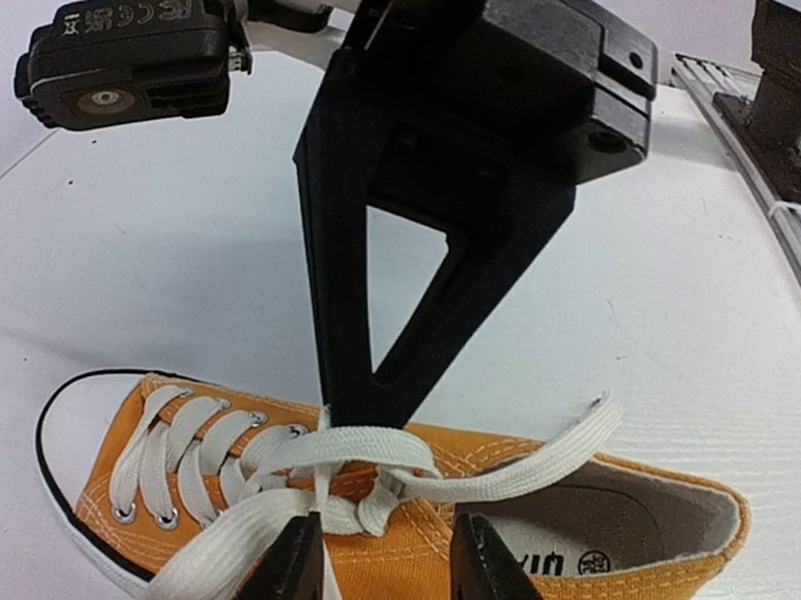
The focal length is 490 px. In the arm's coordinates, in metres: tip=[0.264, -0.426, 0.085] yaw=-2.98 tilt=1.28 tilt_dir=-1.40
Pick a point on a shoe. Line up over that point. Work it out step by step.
Shoe: pixel (176, 476)
Where the gripper would land: (398, 572)
Gap right in the picture ≈ -0.071 m
Gap up in the picture ≈ 0.027 m
Picture right, in the arm's axes = (cos(yaw), sin(yaw)) = (cos(-2.98), sin(-2.98)) = (-0.987, -0.161)
Picture up, in the arm's axes = (-sin(yaw), cos(yaw)) = (0.161, -0.987)
Move = gap right · picture right + gap up · picture up = -0.071 · (-0.987, -0.161) + 0.027 · (0.161, -0.987) = (0.074, -0.015) m
Target = tip + move = (0.264, -0.426) + (0.074, -0.015) = (0.338, -0.441) m
Distance to move = √(0.074² + (-0.015)²) = 0.076 m
Already lined up (within 0.02 m)? 0.076 ≥ 0.02, so no
